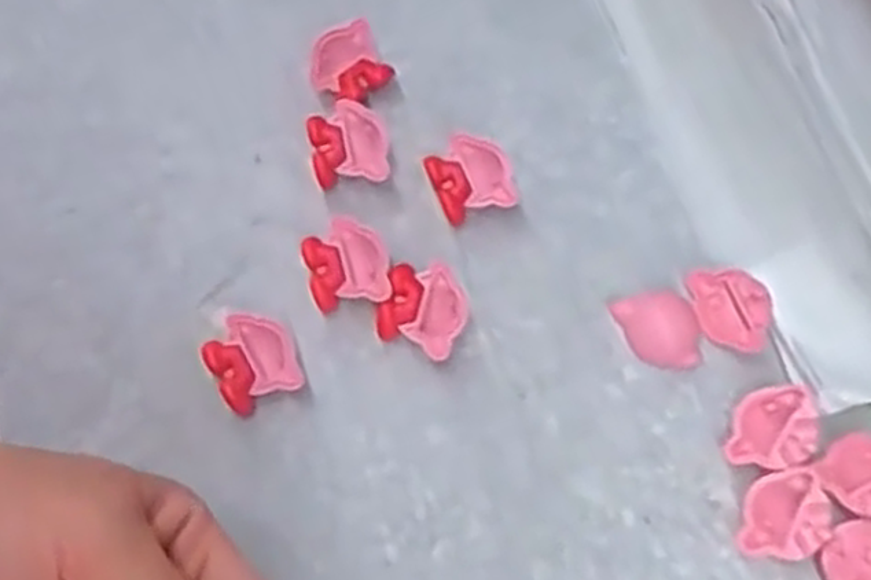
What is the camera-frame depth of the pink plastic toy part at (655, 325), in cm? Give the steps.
Edges: (612, 317), (696, 317)
Physical size parallel to the image plane ~ 3.4 cm
Size in the image = 696 - 612 = 84 px
Focal length ~ 970 px
Depth = focal length * physical size / size in the image = 970 * 3.4 / 84 = 39.3 cm
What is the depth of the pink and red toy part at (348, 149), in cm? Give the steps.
Edges: (335, 102), (335, 186)
Physical size parallel to the image plane ~ 3.6 cm
Size in the image = 186 - 102 = 84 px
Depth = focal length * physical size / size in the image = 970 * 3.6 / 84 = 41.6 cm
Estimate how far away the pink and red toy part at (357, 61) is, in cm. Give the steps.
Edges: (326, 31), (367, 103)
Physical size parallel to the image plane ~ 3.7 cm
Size in the image = sqrt((367 - 326)**2 + (103 - 31)**2) = 83 px
Depth = focal length * physical size / size in the image = 970 * 3.7 / 83 = 43.2 cm
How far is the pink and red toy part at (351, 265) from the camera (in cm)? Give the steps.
Edges: (335, 218), (335, 308)
Physical size parallel to the image plane ~ 3.7 cm
Size in the image = 308 - 218 = 90 px
Depth = focal length * physical size / size in the image = 970 * 3.7 / 90 = 39.9 cm
